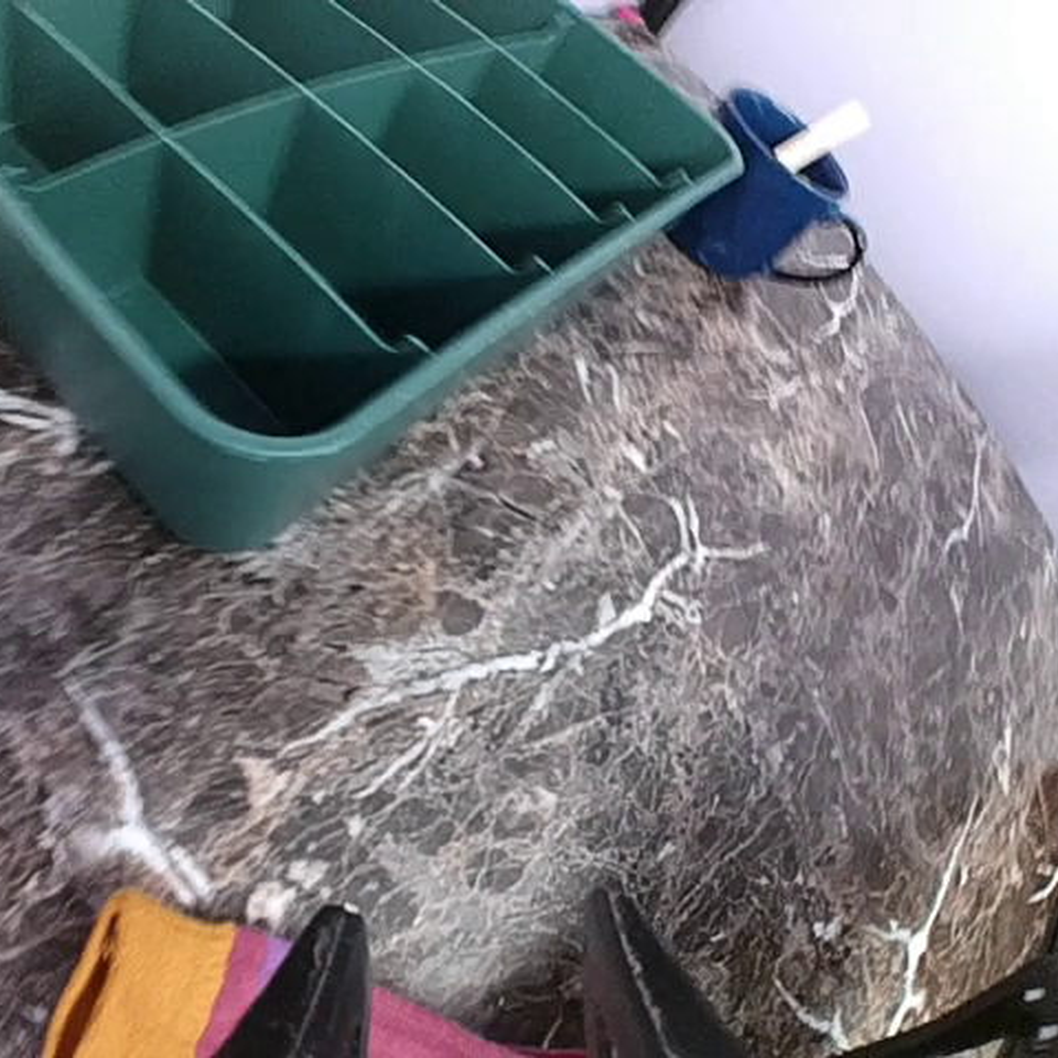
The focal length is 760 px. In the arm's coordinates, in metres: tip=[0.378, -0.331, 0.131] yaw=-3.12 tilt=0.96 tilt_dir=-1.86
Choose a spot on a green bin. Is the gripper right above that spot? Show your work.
Green bin: pixel (245, 144)
Going straight down, the gripper lands at: (293, 906)
Gap right in the picture ≈ -0.052 m
Gap up in the picture ≈ 0.227 m
Picture right, in the arm's axes = (cos(yaw), sin(yaw)) = (cos(-3.12), sin(-3.12)) = (-1.000, -0.022)
Picture up, in the arm's axes = (-sin(yaw), cos(yaw)) = (0.022, -1.000)
Move = gap right · picture right + gap up · picture up = -0.052 · (-1.000, -0.022) + 0.227 · (0.022, -1.000) = (0.057, -0.226) m
Target = tip + move = (0.378, -0.331) + (0.057, -0.226) = (0.435, -0.557) m
Length of the move = √(0.057² + (-0.226)²) = 0.233 m
Lined up (within 0.02 m)? 0.233 ≥ 0.02, so no
